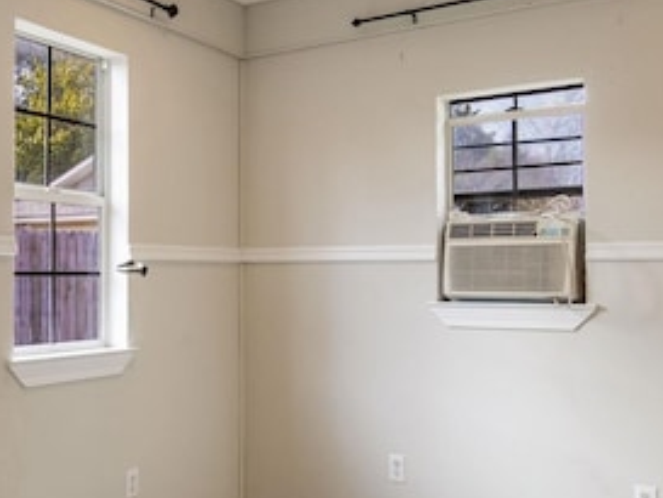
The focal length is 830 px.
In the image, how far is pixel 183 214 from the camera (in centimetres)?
375

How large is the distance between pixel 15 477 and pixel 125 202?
3.97 feet

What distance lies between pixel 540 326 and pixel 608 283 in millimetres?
307

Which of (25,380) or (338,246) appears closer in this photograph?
(25,380)

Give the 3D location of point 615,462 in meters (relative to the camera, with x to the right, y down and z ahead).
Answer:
(1.09, 0.84, 3.41)

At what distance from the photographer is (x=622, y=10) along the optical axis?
11.4 feet

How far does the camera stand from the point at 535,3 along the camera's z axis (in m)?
3.60

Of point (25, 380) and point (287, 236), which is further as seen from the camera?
point (287, 236)

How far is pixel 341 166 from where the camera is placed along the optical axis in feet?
13.0

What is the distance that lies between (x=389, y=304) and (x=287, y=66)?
127 cm

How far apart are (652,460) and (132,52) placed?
2.62 m

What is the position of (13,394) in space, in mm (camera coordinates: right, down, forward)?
(-1121, 513, 2767)

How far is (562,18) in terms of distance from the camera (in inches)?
140

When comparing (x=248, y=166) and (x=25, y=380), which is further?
(x=248, y=166)

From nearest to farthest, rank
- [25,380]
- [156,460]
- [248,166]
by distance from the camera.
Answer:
[25,380] < [156,460] < [248,166]

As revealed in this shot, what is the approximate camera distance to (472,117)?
3.79 metres

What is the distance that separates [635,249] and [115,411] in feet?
7.00

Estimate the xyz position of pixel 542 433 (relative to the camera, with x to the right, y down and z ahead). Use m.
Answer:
(0.84, 0.76, 3.54)

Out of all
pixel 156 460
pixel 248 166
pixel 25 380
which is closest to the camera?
pixel 25 380

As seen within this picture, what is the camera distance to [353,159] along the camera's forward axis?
3.94 m

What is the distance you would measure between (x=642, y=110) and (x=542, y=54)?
1.49 ft

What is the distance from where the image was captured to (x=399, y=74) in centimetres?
386

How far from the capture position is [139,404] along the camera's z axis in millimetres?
3426
